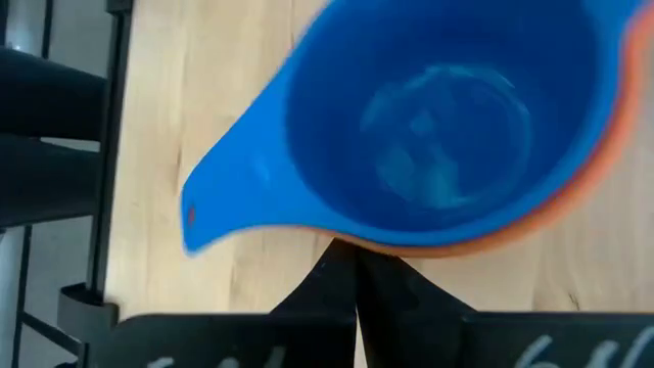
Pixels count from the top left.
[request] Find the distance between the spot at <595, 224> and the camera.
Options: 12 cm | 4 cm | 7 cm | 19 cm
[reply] 12 cm
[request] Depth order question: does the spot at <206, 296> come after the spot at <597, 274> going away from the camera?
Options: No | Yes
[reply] Yes
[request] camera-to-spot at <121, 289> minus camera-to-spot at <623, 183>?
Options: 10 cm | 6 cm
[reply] 10 cm
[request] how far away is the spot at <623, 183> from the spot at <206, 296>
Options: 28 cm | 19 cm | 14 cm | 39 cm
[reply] 19 cm
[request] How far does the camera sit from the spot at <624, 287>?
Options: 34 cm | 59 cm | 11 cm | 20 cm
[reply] 11 cm
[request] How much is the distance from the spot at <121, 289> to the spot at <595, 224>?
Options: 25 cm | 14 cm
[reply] 25 cm
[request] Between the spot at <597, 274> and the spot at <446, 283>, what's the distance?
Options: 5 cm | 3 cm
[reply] 5 cm
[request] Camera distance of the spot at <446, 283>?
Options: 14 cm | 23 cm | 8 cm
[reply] 14 cm
